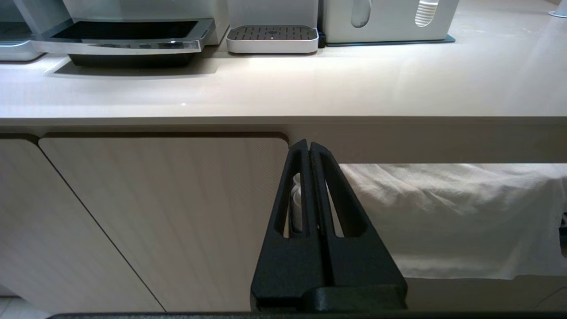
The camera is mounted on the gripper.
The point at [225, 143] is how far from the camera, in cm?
The estimated depth of the point at [225, 143] from the camera is 45.6 centimeters.

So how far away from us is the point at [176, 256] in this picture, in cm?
The estimated depth of the point at [176, 256] from the camera is 70.5 centimeters.

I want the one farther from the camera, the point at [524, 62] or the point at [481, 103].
Between the point at [481, 103] and the point at [524, 62], the one that lies farther from the camera is the point at [524, 62].

